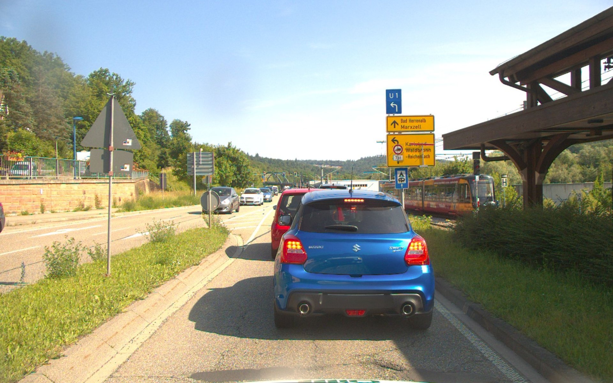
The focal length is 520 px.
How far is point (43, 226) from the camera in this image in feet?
63.3

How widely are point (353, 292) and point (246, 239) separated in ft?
32.6

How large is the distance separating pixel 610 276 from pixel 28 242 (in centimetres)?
1370

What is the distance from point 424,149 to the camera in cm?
1921

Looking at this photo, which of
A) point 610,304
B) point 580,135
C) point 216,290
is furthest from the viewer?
point 580,135

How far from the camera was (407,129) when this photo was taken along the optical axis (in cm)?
1923

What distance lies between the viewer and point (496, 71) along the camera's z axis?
43.1ft

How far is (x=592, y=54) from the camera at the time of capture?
10.5 metres

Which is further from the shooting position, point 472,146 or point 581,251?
point 472,146

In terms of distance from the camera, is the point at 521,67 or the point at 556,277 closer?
the point at 556,277

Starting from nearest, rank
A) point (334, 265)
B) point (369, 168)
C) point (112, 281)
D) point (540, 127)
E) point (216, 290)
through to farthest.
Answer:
1. point (334, 265)
2. point (112, 281)
3. point (216, 290)
4. point (540, 127)
5. point (369, 168)

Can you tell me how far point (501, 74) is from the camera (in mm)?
12741

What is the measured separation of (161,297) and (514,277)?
5082 mm

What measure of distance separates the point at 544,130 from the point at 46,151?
264ft

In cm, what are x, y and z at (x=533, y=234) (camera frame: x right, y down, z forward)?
(380, 76, 881)

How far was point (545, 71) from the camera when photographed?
40.1ft

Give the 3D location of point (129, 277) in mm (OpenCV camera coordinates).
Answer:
(-2606, 1211, 7369)

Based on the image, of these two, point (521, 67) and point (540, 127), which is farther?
point (521, 67)

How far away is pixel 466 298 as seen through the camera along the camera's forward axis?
6.69 metres

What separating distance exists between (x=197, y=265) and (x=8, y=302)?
3.60 meters

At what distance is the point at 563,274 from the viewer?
7.99 metres

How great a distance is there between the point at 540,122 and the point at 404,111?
9975mm

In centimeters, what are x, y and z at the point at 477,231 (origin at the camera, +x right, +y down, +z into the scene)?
(358, 89, 1114)
